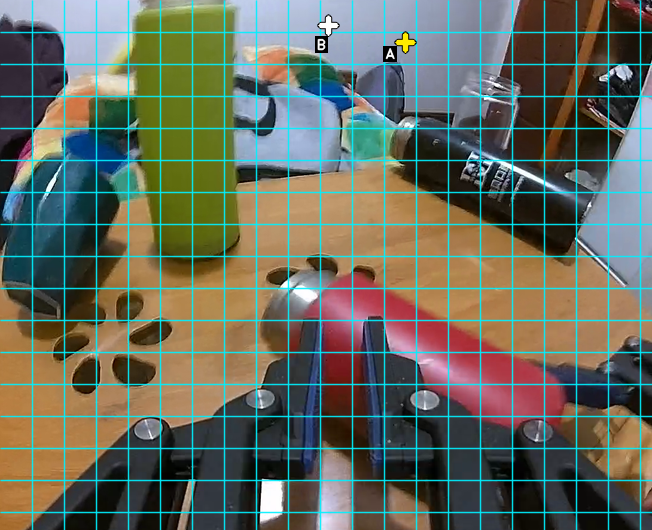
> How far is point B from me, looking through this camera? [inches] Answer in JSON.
{"estimate_in": 62.0}
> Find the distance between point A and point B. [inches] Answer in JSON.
{"estimate_in": 19.8}
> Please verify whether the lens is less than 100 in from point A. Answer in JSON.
{"estimate": true}
